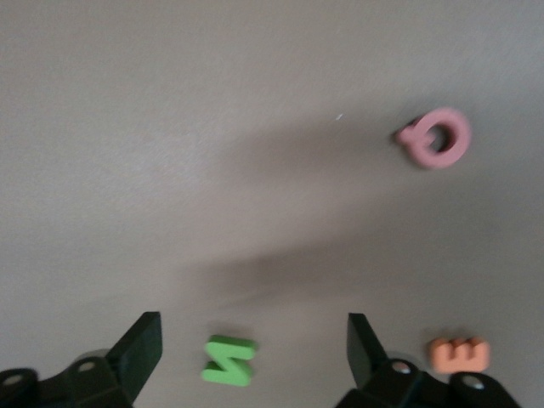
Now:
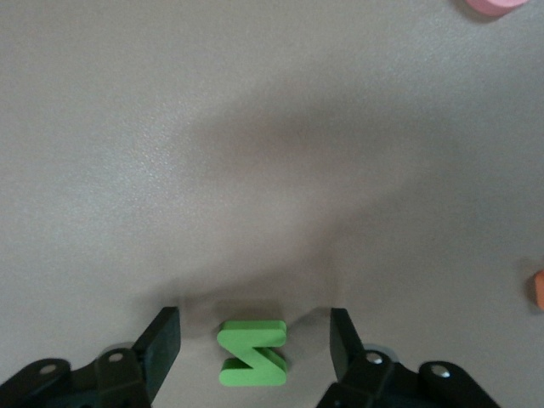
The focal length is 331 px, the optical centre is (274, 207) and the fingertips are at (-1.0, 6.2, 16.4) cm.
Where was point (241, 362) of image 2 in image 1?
[218, 365]
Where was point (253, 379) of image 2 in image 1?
[225, 379]
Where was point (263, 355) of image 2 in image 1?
[236, 363]
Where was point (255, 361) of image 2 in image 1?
[229, 366]
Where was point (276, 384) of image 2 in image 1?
[240, 385]
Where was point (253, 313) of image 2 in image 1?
[233, 332]
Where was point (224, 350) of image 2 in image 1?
[208, 355]
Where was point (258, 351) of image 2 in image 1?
[232, 360]
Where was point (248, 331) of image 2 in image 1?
[227, 345]
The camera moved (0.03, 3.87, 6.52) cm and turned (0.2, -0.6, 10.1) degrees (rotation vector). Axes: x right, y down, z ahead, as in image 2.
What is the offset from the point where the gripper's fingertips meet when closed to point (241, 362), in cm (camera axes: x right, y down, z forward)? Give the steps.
Match in image 1: (218, 365)
Lens distortion: small, but the shift is too small to rely on once the turn is undone
Depth by eye ~ 16.0 cm
Right of the camera = (x - centre x) * depth / focal length = (241 - 274) * 16.0 / 331 = -1.6 cm
Down from the camera = (y - centre y) * depth / focal length = (362 - 207) * 16.0 / 331 = 7.5 cm
From the fingertips = (right, down, depth) - fingertips = (-1.6, 7.5, 16.0) - (-1.0, 6.2, 16.4) = (-0.6, 1.3, -0.4) cm
Between the fingers? maybe
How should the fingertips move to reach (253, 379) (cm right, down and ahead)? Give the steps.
Match in image 1: (225, 379)
Lens distortion: small
Without the rotation = (225, 379) rotated by (-0.2, 0.6, -10.1) degrees = (259, 386)
Shift in y = 386 - 379 = 7 px, too small to triangulate
Depth by eye ~ 15.7 cm
Right of the camera = (x - centre x) * depth / focal length = (253 - 274) * 15.7 / 331 = -1.0 cm
Down from the camera = (y - centre y) * depth / focal length = (379 - 207) * 15.7 / 331 = 8.2 cm
From the fingertips = (right, down, depth) - fingertips = (-1.0, 8.2, 15.7) - (-1.0, 6.2, 16.4) = (0.0, 2.0, -0.7) cm
Between the fingers? no
